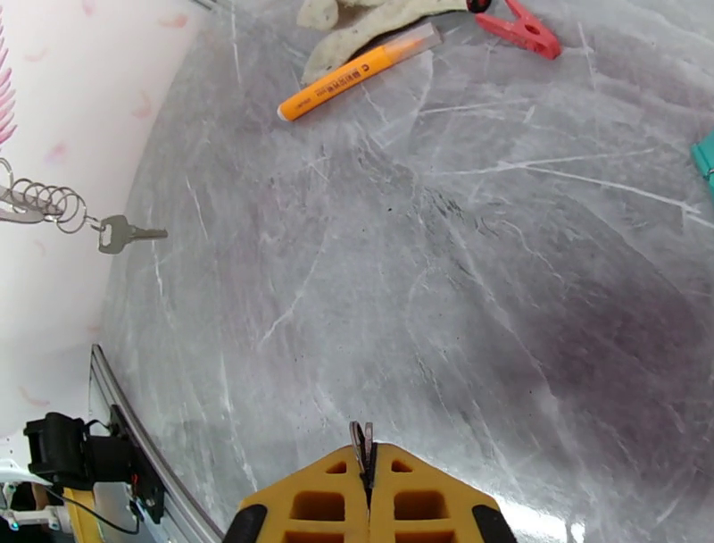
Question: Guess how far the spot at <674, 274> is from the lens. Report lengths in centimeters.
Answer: Around 10.6 cm.

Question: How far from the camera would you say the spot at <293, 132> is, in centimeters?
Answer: Close to 26.3 cm.

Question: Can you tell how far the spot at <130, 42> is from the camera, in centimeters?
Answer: 50.1 cm, roughly.

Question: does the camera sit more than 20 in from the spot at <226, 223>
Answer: No.

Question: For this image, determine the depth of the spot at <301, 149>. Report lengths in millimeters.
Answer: The camera is 252 mm from the spot at <301, 149>.

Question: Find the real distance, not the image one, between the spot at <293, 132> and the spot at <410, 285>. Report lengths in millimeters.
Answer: About 157 mm apart.

